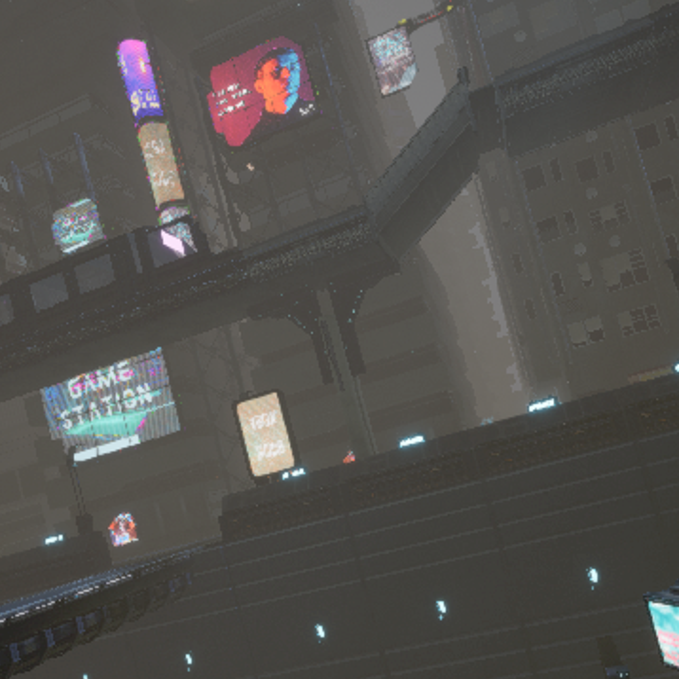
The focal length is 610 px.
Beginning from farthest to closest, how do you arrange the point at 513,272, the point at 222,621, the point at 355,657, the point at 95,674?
the point at 513,272 → the point at 95,674 → the point at 222,621 → the point at 355,657

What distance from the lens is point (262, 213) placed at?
42.0 meters

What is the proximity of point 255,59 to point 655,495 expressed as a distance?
33.3 m

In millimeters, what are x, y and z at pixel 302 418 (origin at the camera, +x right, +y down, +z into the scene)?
(-2205, 5123, 37582)

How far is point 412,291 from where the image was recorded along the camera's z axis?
36.7m

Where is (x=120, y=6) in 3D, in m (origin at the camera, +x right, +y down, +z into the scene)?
(-15.32, -22.94, 49.57)

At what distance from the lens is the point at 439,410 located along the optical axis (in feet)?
119

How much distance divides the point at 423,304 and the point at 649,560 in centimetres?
2041

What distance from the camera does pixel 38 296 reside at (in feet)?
141

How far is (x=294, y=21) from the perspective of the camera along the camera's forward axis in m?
41.2

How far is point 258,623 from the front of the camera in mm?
25606

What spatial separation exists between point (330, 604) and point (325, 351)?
12.0 m

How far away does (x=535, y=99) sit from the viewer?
2636 cm

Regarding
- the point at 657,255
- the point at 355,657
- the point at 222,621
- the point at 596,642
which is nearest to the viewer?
the point at 596,642

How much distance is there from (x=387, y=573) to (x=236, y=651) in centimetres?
811

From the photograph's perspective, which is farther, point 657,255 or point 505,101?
point 657,255

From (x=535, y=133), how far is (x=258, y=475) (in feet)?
66.6

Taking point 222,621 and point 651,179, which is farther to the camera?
point 651,179

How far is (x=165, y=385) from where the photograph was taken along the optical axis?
40.5 m

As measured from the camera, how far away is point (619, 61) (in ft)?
83.5

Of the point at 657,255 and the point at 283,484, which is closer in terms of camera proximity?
the point at 283,484

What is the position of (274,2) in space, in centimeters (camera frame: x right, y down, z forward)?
(-392, -2087, 4375)

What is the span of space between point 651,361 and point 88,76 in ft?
137
